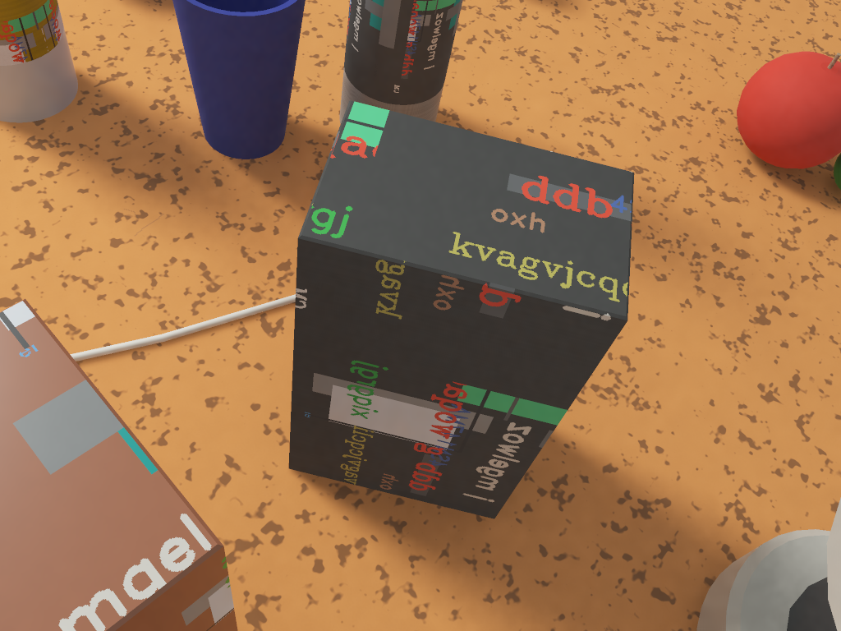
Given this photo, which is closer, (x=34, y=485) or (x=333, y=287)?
(x=34, y=485)

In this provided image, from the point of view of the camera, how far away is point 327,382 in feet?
0.939

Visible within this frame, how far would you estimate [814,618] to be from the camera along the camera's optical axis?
0.984ft

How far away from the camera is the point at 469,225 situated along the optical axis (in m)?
0.234

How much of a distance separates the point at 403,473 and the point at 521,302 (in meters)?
0.137

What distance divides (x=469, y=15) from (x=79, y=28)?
0.872 feet

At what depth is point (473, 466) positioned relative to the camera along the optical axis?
319mm

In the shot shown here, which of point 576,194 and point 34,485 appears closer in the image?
point 34,485

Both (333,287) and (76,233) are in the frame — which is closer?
(333,287)

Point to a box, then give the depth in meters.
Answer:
(449, 306), 0.235 meters

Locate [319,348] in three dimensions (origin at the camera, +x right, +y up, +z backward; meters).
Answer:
(-0.034, -0.011, -0.268)

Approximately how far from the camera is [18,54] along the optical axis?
41.5 centimetres

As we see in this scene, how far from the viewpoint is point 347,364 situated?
273mm

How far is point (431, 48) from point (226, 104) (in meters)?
0.114

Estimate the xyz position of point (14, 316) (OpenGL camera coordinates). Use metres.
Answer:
(-0.085, 0.000, -0.165)

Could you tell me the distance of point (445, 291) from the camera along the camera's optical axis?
22.9 centimetres

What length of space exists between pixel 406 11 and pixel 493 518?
9.94 inches

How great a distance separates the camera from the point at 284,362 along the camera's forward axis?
0.389 meters
